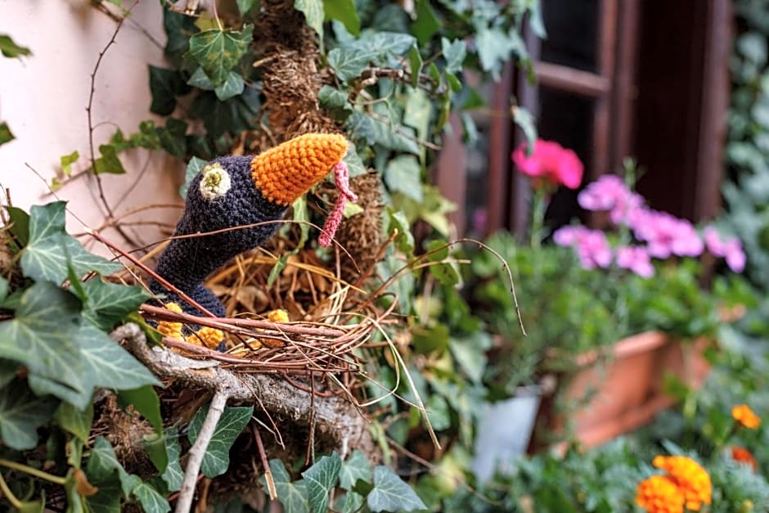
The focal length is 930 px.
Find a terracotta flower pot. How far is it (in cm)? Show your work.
Pixel: (628, 385)
Edge pixels: (553, 429), (703, 339)
Span in the image = √((703 − 553)² + (429 − 339)²) = 175 px
True span ≈ 25.1 cm
Depth = focal length × true span / span in the image = 930 × 25.1 / 175 = 133.4 cm
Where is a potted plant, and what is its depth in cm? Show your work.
Pixel: (600, 303)
Edge pixels: (568, 150), (622, 430)
Span in the image = √((622 − 568)² + (430 − 150)²) = 285 px
True span ≈ 38.8 cm
Depth = focal length × true span / span in the image = 930 × 38.8 / 285 = 126.6 cm
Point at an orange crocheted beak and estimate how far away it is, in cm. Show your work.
Pixel: (296, 165)
Edge pixels: (257, 186), (346, 139)
Span in the image = √((346 − 257)² + (186 − 139)²) = 101 px
True span ≈ 6.8 cm
Depth = focal length × true span / span in the image = 930 × 6.8 / 101 = 62.6 cm
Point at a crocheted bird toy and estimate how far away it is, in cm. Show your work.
Pixel: (245, 213)
Edge pixels: (153, 290), (339, 135)
Span in the image = √((339 − 153)² + (290 − 135)²) = 242 px
True span ≈ 16.7 cm
Depth = focal length × true span / span in the image = 930 × 16.7 / 242 = 64.2 cm
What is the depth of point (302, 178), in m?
0.633
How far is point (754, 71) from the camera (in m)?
1.710
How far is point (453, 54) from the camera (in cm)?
83.1
